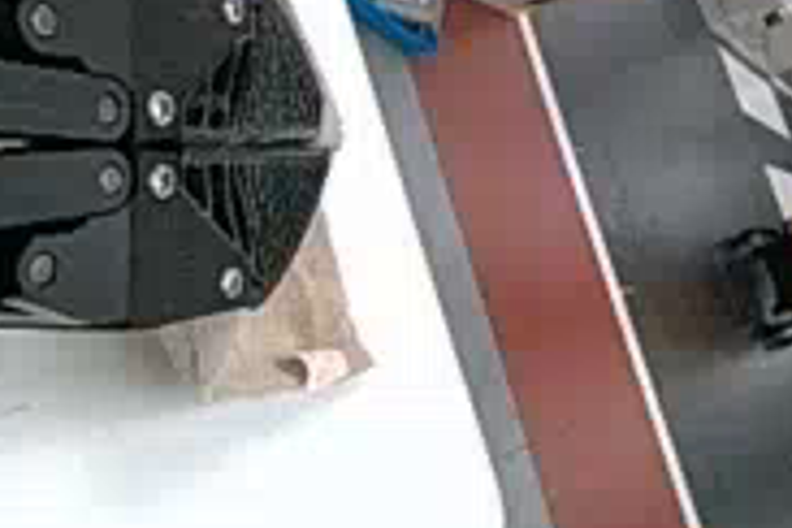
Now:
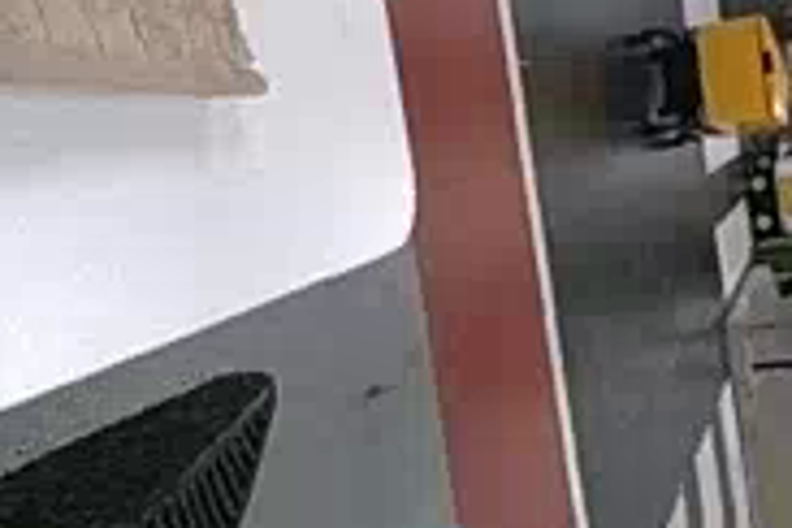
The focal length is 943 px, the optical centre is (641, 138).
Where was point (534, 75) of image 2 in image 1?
[639, 300]
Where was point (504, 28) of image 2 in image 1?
[600, 259]
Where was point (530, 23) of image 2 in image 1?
[626, 248]
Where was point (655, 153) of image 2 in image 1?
[779, 353]
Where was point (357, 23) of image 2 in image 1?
[409, 331]
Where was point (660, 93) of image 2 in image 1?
[770, 290]
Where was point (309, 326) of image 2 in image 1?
out of view
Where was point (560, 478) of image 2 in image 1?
out of view
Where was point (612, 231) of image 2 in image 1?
[750, 445]
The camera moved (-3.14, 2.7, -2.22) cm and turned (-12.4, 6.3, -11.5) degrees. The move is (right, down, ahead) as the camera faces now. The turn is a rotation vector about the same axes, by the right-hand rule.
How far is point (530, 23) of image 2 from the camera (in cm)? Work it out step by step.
Match in image 1: (626, 248)
Lens distortion: small
With the camera's turn undone = (626, 248) rotated by (12.4, -6.3, 11.5) degrees = (521, 29)
Parallax in x = 521 − 530 = -9 px, too small to triangulate
Depth ≈ 339.5 cm
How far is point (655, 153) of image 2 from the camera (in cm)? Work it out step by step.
Match in image 1: (779, 353)
Lens distortion: small
With the camera's turn undone = (779, 353) rotated by (12.4, -6.3, 11.5) degrees = (648, 158)
Parallax in x = 648 − 655 = -7 px, too small to triangulate
Depth ≈ 518.3 cm
